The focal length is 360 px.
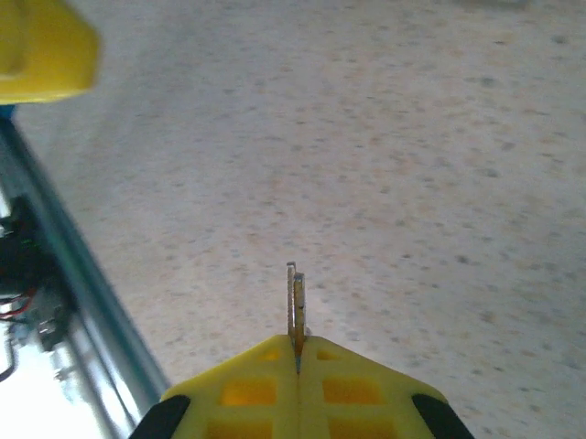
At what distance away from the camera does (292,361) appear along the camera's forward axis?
7.6 centimetres

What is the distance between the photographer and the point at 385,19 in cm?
17.6

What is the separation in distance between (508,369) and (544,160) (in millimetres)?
81

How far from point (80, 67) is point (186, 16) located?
224mm

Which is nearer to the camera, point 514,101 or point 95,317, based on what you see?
point 514,101

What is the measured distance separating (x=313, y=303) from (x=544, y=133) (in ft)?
0.413

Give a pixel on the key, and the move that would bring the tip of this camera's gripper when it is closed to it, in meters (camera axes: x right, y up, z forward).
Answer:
[294, 302], offset (-0.001, 0.014, -0.001)

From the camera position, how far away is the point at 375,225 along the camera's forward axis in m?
0.172

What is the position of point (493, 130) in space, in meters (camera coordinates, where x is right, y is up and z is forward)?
(0.081, 0.038, 0.145)

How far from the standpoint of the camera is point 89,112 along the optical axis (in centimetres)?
35.6

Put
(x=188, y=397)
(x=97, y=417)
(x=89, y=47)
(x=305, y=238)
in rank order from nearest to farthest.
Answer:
(x=188, y=397) → (x=89, y=47) → (x=305, y=238) → (x=97, y=417)

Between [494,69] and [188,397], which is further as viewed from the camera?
[494,69]

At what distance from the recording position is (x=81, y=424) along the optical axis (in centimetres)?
32.3

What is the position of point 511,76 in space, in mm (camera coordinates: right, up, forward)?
(87, 59, 142)

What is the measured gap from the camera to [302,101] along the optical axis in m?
0.202

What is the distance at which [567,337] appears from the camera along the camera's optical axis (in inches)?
4.99

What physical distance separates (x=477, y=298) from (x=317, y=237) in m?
0.081

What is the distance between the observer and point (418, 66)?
164 mm
